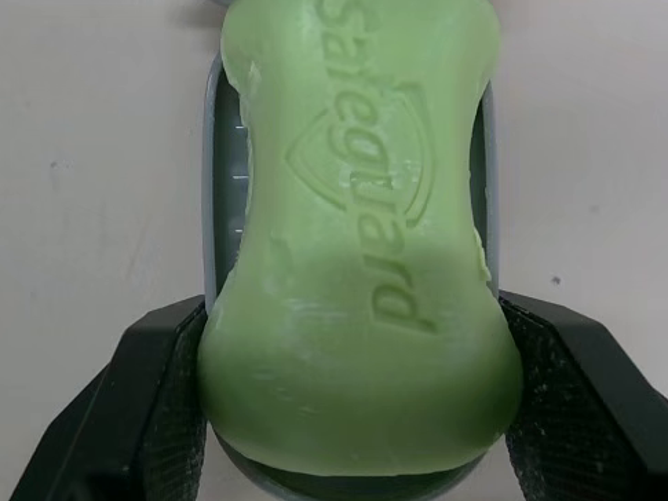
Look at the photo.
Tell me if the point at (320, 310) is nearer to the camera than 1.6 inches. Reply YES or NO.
NO
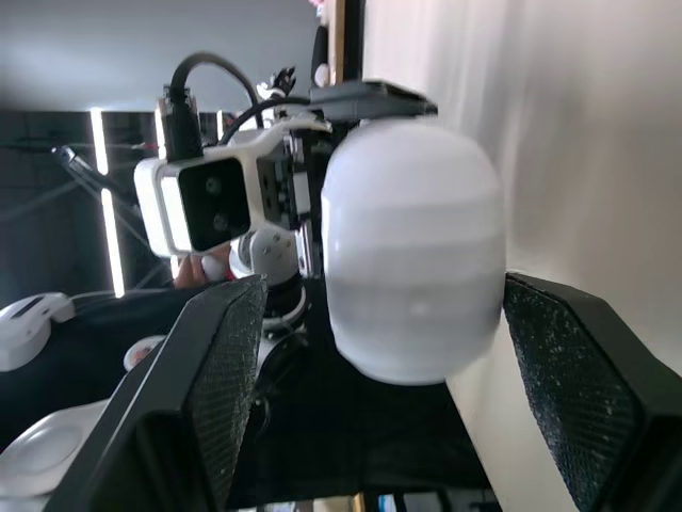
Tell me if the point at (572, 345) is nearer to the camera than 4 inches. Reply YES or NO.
YES
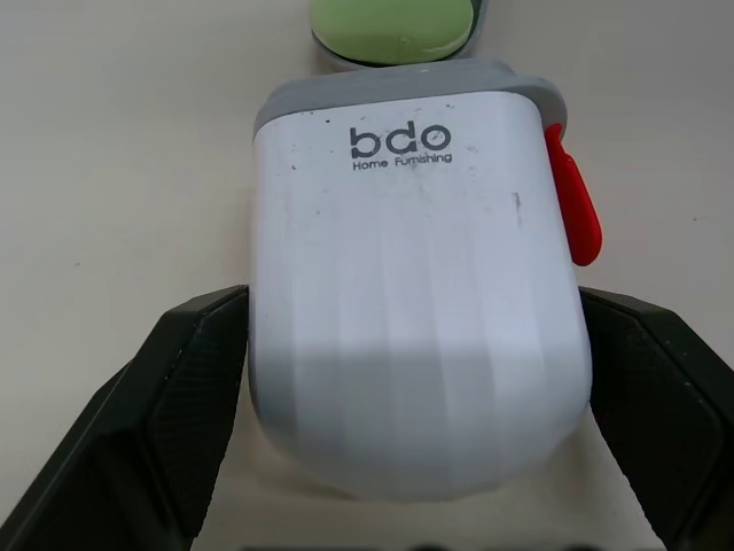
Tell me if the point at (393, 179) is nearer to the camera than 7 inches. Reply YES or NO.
YES
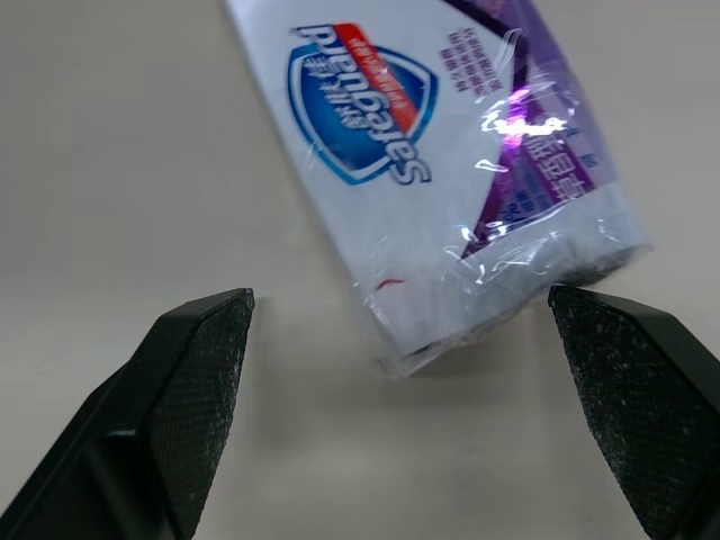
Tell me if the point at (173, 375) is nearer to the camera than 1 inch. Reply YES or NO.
NO
